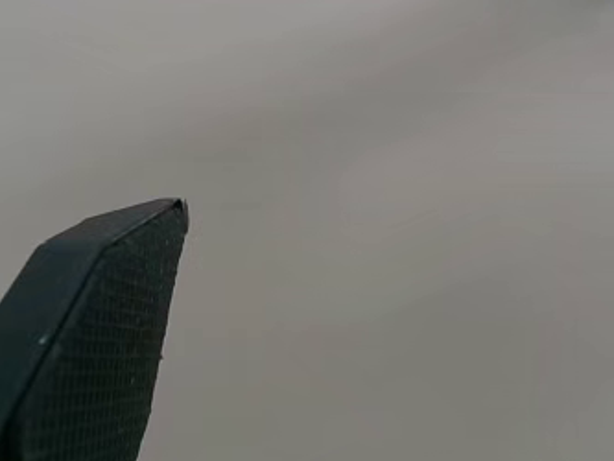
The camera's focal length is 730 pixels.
In terms of distance to the camera, which is greater: the point at column 316, row 30 or the point at column 500, row 163? -> point at column 316, row 30
In this picture, how far from the camera is the point at column 54, row 390 (centimeters)? Roughly is fine. Number only. -> 7
How far does the point at column 476, row 207 lie from the point of view of this shot (centimeters)? Roughly is fine. Number only. -> 22
How far is the point at column 500, row 163 to the point at column 89, row 349 (centimeters)? Roughly is fine. Number only. -> 18
Find the depth of the point at column 89, row 349. I need it in centimeters. Roughly is fine. Number only. -> 7
How far does the camera sit from the point at column 47, row 460 (centimeters)? Roughly is fine. Number only. -> 6
Quick sanity check: the point at column 294, row 37 more than 20 cm out from the camera? -> Yes.
